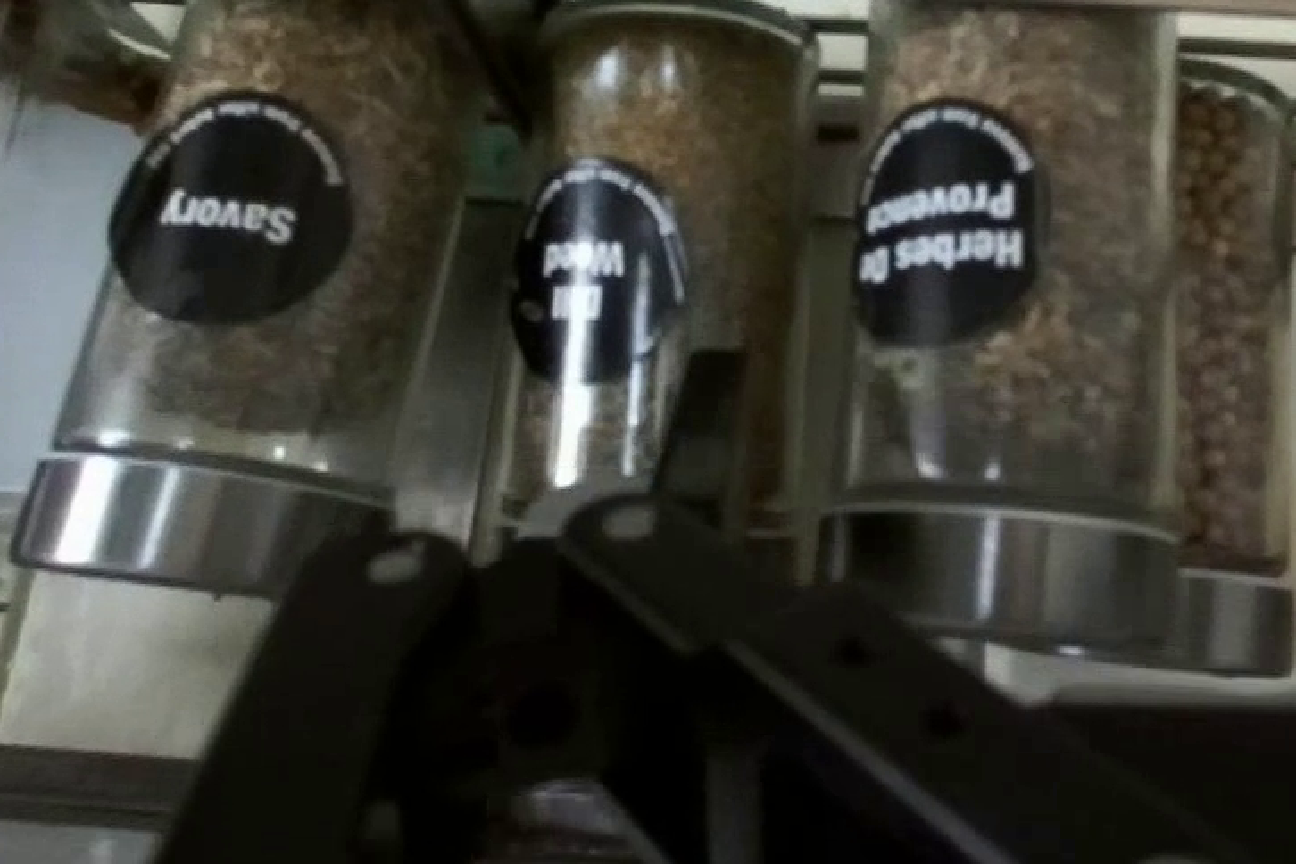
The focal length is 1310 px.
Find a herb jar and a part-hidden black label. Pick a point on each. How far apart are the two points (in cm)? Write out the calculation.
Herb jar: at (297, 179), depth ≈ 17.0 cm
Part-hidden black label: at (232, 215), depth ≈ 16.7 cm
Gap in the image plane ≈ 0.8 cm
Depth gap = 17.0 - 16.7 = 0.3 cm
Total distance = sqrt(gap in the image plane^2 + depth gap^2) = sqrt(0.8^2 + 0.3^2) = 0.9 cm
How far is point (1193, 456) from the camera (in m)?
0.183
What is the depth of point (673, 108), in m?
0.185
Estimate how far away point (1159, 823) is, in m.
0.073
